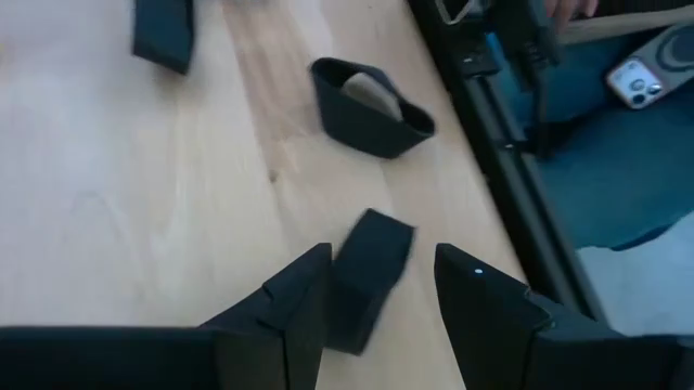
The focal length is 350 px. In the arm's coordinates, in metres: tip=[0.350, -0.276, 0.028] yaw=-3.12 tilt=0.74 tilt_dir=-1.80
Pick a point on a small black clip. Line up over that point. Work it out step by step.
Small black clip: pixel (367, 278)
Spot straight below the gripper: (368, 268)
Offset right in the image ≈ 0.000 m
Offset up in the image ≈ -0.004 m
Image right, in the arm's axes = (cos(yaw), sin(yaw)) = (cos(-3.12), sin(-3.12)) = (-1.000, -0.022)
Image up, in the arm's axes = (-sin(yaw), cos(yaw)) = (0.022, -1.000)
Move = offset right × image right + offset up × image up = 0.000 × (-1.000, -0.022) + (-0.004) × (0.022, -1.000) = (0.000, 0.004) m
New position = tip + move = (0.350, -0.276) + (0.000, 0.004) = (0.350, -0.272) m
Length of the move = √(0.000² + 0.004²) = 0.004 m
Lined up before moving (within 0.02 m)? 0.004 < 0.02, so yes
